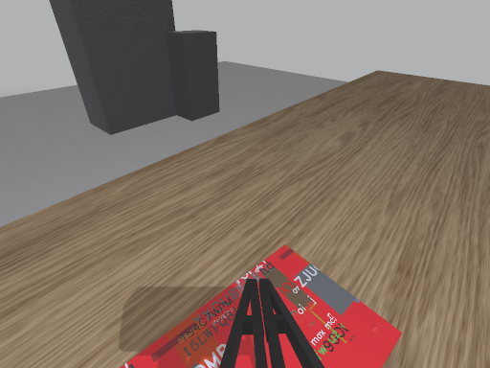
Quick one: lateral offset from the jaws to the box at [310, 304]?
(A) right: 2.3 inches
(B) left: 2.3 inches
Answer: (A) right: 2.3 inches
You're trying to reach the surface at [318, 307]. Move left or right?
(A) right
(B) left
Answer: (A) right
What lateral offset do the fingertips have to make up to be aligned with the surface at [120, 341]?
(A) right: 4.7 inches
(B) left: 4.7 inches
Answer: (B) left: 4.7 inches
Is the gripper to the left of the surface at [341, 165] in the image?
(A) Yes
(B) No
Answer: (A) Yes
Going 7.9 inches along the direction the fingers point: short of the box still?
(A) Yes
(B) No
Answer: (B) No
I need the approach-axis distance from the fingertips to the surface at [318, 307].
(A) 2.3 inches
(B) 3.6 inches
(C) 1.5 inches
Answer: (B) 3.6 inches
Which way, up or down in its own camera frame, should the end effector shift to point directly at the box?
(A) up
(B) down
Answer: (B) down
